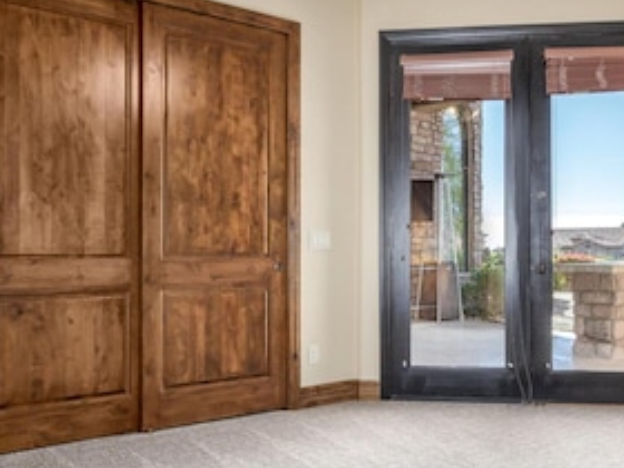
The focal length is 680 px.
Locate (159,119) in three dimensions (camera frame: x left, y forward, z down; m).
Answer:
(0.87, 4.06, -0.66)

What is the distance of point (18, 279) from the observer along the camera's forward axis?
3.60 m

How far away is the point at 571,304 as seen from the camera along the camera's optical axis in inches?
175

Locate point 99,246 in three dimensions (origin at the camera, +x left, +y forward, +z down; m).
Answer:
(1.16, 3.87, 0.07)

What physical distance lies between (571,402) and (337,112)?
2.54m

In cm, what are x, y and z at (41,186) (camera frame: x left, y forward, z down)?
(139, 368, -24)

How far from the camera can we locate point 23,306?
3620mm

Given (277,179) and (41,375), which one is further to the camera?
(277,179)

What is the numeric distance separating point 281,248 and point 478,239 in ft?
4.45

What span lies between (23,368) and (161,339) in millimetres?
739

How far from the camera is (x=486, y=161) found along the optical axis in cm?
461

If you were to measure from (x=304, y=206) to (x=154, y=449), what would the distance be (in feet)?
5.93

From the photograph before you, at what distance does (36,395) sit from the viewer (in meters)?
3.64

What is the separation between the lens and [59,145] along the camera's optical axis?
12.3 ft

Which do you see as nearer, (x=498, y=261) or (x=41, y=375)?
(x=41, y=375)

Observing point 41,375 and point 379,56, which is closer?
point 41,375

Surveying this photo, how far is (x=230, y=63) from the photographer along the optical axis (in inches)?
172

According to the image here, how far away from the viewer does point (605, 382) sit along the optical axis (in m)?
4.36

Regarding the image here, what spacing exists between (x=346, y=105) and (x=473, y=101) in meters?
0.88

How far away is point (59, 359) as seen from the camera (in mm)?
3712

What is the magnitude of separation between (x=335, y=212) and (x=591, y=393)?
6.95 ft
